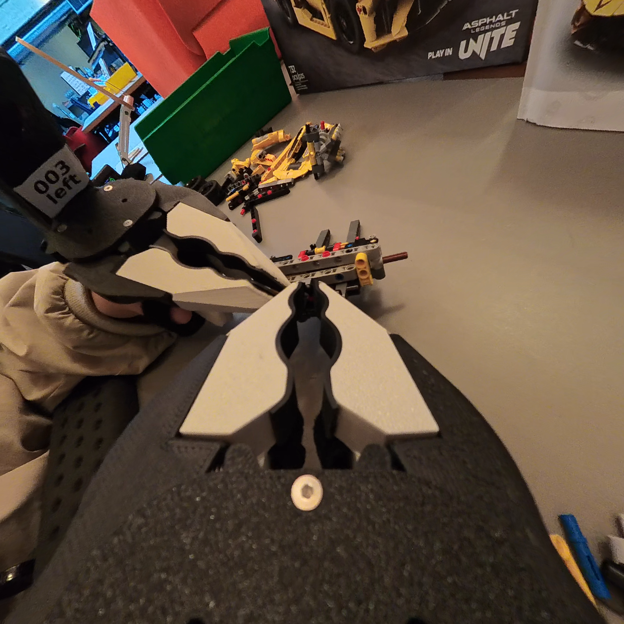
Q1. Point column 575, row 338 vs point column 366, row 21: is the first one farther from the camera?
A1. no

Q2. Is it more than 23 centimeters from the camera to point column 142, row 286?
A2. no

Q3. When you look at this picture and think about how far things are from the camera, which would you say is nearer, point column 516, row 315 or point column 147, row 327? Reply in plain English.
A3. Pretty sure it's point column 516, row 315.

Q4. Point column 340, row 302 — depth? Reply in plain English.
A4. Around 11.3 centimeters.

